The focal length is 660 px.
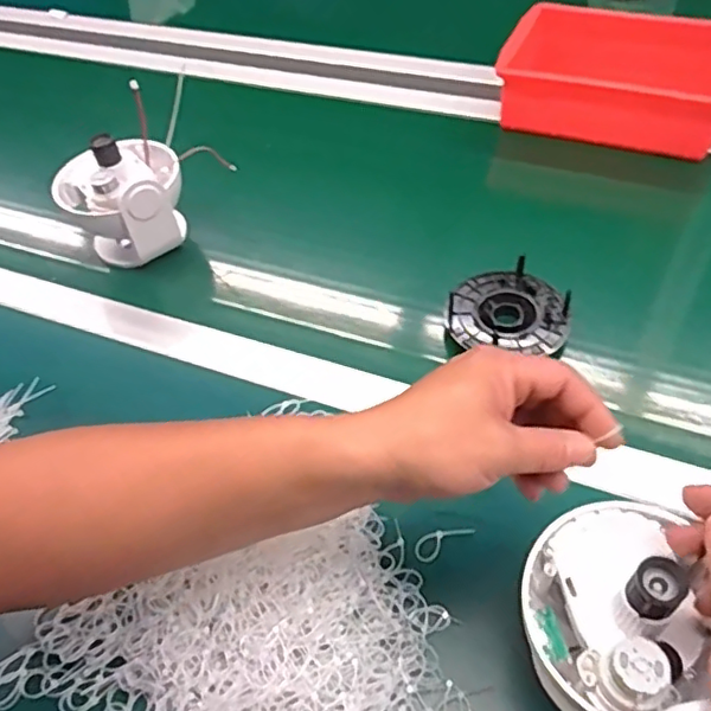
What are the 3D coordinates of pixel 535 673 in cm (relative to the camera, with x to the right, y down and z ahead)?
(10.6, 18.8, 39.1)

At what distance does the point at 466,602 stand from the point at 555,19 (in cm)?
67.5

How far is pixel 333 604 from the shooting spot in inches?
15.70

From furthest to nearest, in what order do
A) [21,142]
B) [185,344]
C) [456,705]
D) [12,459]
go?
1. [21,142]
2. [185,344]
3. [456,705]
4. [12,459]

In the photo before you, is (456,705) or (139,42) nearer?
(456,705)

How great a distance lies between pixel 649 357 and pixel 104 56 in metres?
0.893

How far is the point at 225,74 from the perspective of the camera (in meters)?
0.928

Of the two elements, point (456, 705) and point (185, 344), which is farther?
point (185, 344)

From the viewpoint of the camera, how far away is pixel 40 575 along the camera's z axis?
13.35 inches

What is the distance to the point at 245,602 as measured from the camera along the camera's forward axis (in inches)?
15.79

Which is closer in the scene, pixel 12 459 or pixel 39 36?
pixel 12 459

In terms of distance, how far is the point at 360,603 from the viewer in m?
0.405

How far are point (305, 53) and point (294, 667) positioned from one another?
82.3 cm

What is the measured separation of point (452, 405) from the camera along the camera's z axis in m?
0.330

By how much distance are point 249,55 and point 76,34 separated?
0.289 m

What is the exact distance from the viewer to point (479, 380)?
1.100 feet

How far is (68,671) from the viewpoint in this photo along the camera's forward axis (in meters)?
0.407

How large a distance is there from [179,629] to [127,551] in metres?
0.087

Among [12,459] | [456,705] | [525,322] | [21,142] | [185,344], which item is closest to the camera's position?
[12,459]

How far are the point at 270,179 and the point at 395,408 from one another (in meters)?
0.579

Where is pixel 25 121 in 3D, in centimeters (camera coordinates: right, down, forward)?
(-47.0, -33.3, 94.1)

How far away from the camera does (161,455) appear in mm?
336

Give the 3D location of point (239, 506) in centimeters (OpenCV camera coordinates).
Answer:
(-5.8, 7.6, 33.4)
